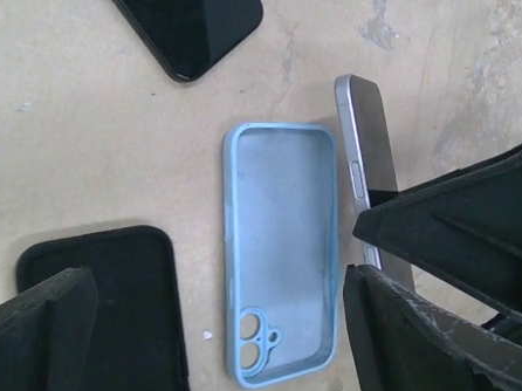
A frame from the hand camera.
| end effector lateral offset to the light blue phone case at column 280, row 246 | right by 3 centimetres |
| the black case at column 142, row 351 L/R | left |
